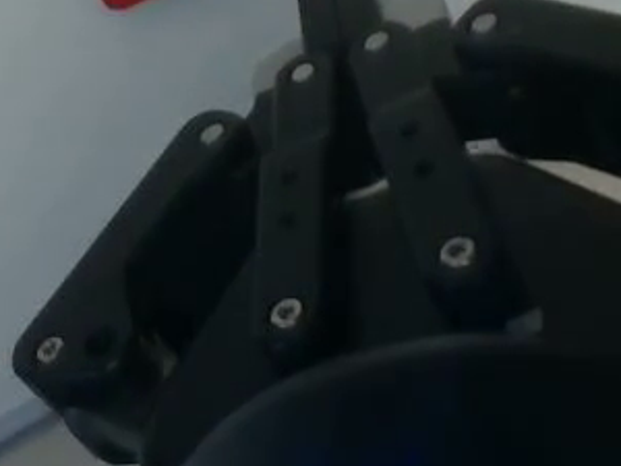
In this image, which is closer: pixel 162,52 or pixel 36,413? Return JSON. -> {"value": "pixel 162,52"}
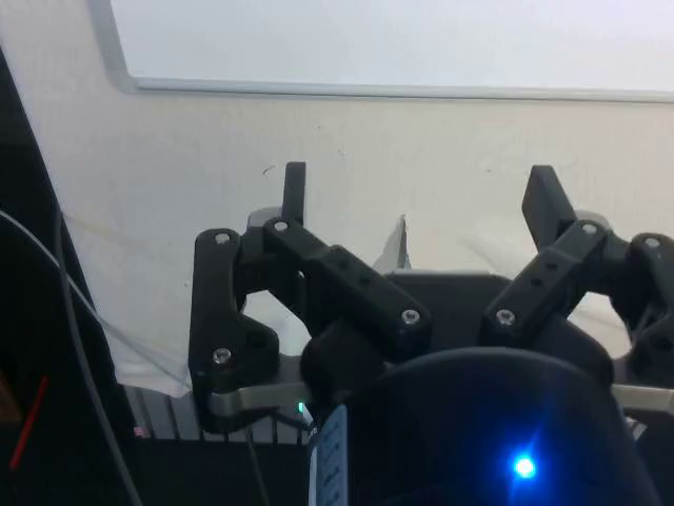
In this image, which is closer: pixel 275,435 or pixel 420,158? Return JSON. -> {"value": "pixel 420,158"}
